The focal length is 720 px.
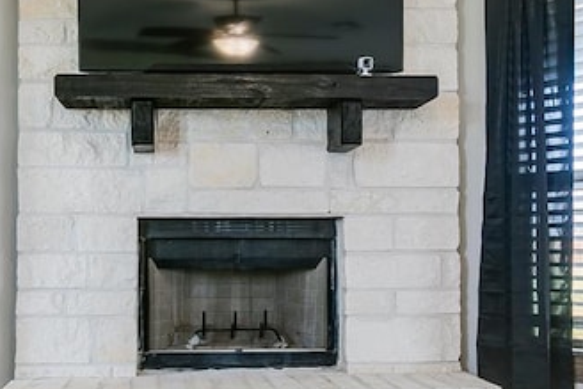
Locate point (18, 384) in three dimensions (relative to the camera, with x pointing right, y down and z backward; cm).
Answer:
(-109, 76, -275)

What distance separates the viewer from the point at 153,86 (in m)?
2.83

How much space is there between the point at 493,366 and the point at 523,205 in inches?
27.6

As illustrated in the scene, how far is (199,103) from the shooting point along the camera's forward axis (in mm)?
2984

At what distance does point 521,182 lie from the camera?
3141mm

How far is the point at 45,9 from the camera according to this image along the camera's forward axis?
9.88 feet

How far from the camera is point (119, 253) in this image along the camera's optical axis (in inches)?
119

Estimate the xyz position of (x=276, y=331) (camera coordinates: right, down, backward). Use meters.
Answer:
(-0.07, 0.63, -3.34)

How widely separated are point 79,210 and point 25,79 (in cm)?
60

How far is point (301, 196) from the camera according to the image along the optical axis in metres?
3.17

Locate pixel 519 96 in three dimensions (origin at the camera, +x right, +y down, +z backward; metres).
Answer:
(0.94, -0.40, -3.18)

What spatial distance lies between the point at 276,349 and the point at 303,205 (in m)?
0.66

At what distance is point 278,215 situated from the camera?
125 inches

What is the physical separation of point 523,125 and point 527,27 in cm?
41

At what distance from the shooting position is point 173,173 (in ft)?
10.1

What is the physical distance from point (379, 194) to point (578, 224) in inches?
31.5

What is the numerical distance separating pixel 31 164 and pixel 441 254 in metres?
1.82

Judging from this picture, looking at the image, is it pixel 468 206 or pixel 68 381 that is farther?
pixel 468 206

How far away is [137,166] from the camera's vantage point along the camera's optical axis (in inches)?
120
